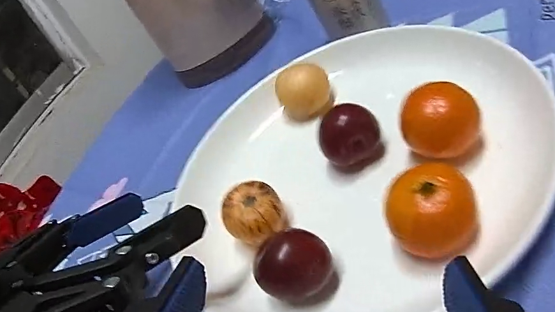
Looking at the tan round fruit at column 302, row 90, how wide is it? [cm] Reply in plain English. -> The breadth of the tan round fruit at column 302, row 90 is about 4.3 centimetres.
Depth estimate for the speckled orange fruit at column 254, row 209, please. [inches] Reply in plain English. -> From the lens, the speckled orange fruit at column 254, row 209 is about 8.9 inches away.
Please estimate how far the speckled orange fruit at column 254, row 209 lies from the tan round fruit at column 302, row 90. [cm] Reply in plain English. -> A straight line from the speckled orange fruit at column 254, row 209 to the tan round fruit at column 302, row 90 would be 11.4 centimetres long.
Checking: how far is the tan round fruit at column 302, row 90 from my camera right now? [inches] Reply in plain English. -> The tan round fruit at column 302, row 90 is at a depth of 11.8 inches.
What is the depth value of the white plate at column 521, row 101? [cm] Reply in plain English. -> The white plate at column 521, row 101 sits 21.3 centimetres from the camera.
